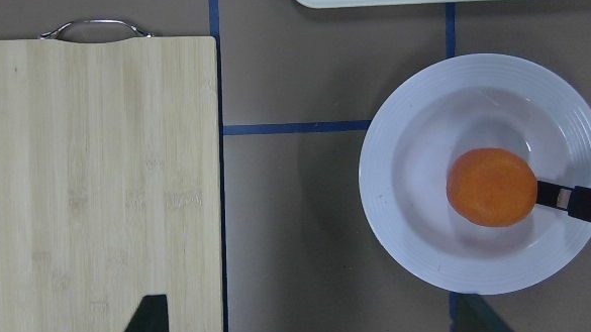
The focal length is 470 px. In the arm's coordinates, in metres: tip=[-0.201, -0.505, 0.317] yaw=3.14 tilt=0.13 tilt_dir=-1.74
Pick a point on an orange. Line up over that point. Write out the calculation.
Orange: pixel (491, 182)
Where the gripper would land: (279, 196)
Error right in the picture ≈ 0.187 m
Error up in the picture ≈ 0.016 m
Picture right, in the arm's axes = (cos(yaw), sin(yaw)) = (cos(3.14), sin(3.14)) = (-1.000, 0.002)
Picture up, in the arm's axes = (-sin(yaw), cos(yaw)) = (-0.002, -1.000)
Move = error right × picture right + error up × picture up = 0.187 × (-1.000, 0.002) + 0.016 × (-0.002, -1.000) = (-0.187, -0.016) m
Goal = tip + move = (-0.201, -0.505) + (-0.187, -0.016) = (-0.388, -0.521) m
Distance to move = √((-0.187)² + (-0.016)²) = 0.188 m
Lined up before moving (within 0.02 m)? 0.188 ≥ 0.02, so no
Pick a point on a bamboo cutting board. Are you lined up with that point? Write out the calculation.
Bamboo cutting board: pixel (98, 133)
Where the gripper would land: (279, 196)
Error right in the picture ≈ -0.180 m
Error up in the picture ≈ 0.070 m
Picture right, in the arm's axes = (cos(yaw), sin(yaw)) = (cos(3.14), sin(3.14)) = (-1.000, 0.002)
Picture up, in the arm's axes = (-sin(yaw), cos(yaw)) = (-0.002, -1.000)
Move = error right × picture right + error up × picture up = -0.180 × (-1.000, 0.002) + 0.070 × (-0.002, -1.000) = (0.180, -0.070) m
Goal = tip + move = (-0.201, -0.505) + (0.180, -0.070) = (-0.021, -0.575) m
Distance to move = √(0.180² + (-0.070)²) = 0.193 m
Lined up (within 0.02 m)? 0.193 ≥ 0.02, so no
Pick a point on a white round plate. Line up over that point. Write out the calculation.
White round plate: pixel (466, 103)
Where the gripper would land: (279, 196)
Error right in the picture ≈ 0.188 m
Error up in the picture ≈ 0.090 m
Picture right, in the arm's axes = (cos(yaw), sin(yaw)) = (cos(3.14), sin(3.14)) = (-1.000, 0.002)
Picture up, in the arm's axes = (-sin(yaw), cos(yaw)) = (-0.002, -1.000)
Move = error right × picture right + error up × picture up = 0.188 × (-1.000, 0.002) + 0.090 × (-0.002, -1.000) = (-0.188, -0.090) m
Goal = tip + move = (-0.201, -0.505) + (-0.188, -0.090) = (-0.389, -0.595) m
Distance to move = √((-0.188)² + (-0.090)²) = 0.208 m
Lined up before moving (within 0.02 m)? 0.208 ≥ 0.02, so no
